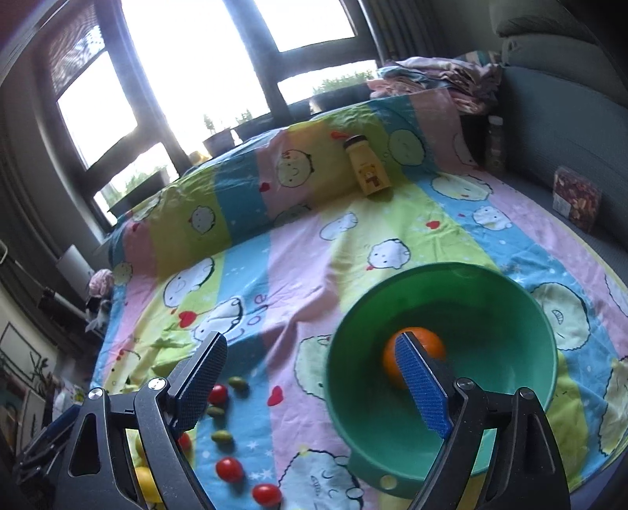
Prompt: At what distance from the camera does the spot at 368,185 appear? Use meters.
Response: 0.494 meters.

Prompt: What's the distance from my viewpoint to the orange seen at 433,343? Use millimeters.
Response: 198 millimeters.

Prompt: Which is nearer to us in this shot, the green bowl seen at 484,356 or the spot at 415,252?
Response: The green bowl seen at 484,356.

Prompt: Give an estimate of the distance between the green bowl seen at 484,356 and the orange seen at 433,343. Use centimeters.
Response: 7.6 centimeters.

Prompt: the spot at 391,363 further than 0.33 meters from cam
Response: No.

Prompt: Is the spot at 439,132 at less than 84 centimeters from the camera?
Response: Yes.

